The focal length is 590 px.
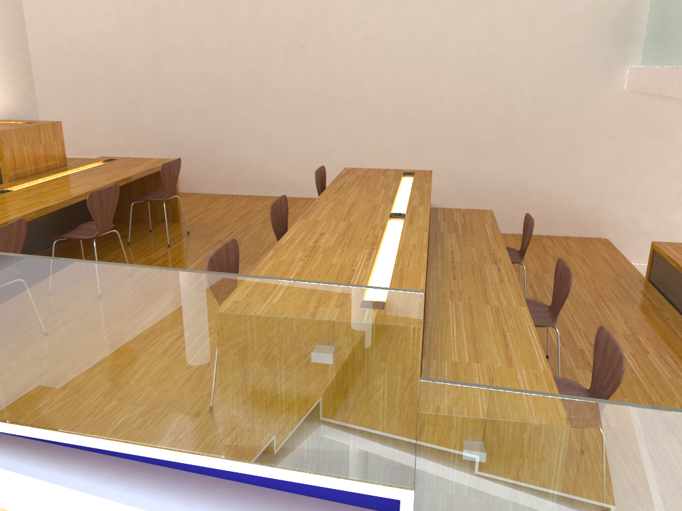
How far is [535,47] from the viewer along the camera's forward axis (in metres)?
5.93

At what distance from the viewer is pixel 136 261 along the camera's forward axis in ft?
15.0

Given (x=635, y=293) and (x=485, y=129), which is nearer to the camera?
(x=635, y=293)

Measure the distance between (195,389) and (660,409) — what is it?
1.60 meters

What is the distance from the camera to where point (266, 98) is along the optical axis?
6.50 m

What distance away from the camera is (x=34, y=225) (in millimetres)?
4719

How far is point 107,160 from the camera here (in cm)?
547

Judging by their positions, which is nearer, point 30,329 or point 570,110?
point 30,329

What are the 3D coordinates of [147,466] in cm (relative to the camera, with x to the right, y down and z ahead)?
(-87, 96, 267)

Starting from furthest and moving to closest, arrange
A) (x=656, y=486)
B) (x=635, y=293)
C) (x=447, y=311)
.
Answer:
(x=635, y=293) > (x=447, y=311) > (x=656, y=486)

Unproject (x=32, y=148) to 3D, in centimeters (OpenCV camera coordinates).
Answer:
(-246, -86, 472)

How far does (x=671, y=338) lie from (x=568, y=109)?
2876 mm

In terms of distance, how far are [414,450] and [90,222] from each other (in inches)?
119

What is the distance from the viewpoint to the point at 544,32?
19.3 ft

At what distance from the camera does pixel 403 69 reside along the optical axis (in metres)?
6.19

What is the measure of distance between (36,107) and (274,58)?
241cm

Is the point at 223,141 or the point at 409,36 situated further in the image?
the point at 223,141

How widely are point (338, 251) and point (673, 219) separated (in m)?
4.87

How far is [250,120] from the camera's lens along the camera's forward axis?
6609 mm

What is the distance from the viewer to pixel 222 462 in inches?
91.2

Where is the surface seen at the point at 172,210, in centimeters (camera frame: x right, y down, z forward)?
(-162, -43, 568)

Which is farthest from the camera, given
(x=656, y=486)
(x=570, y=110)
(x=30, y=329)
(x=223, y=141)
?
(x=223, y=141)

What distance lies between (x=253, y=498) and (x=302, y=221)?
5.01 ft
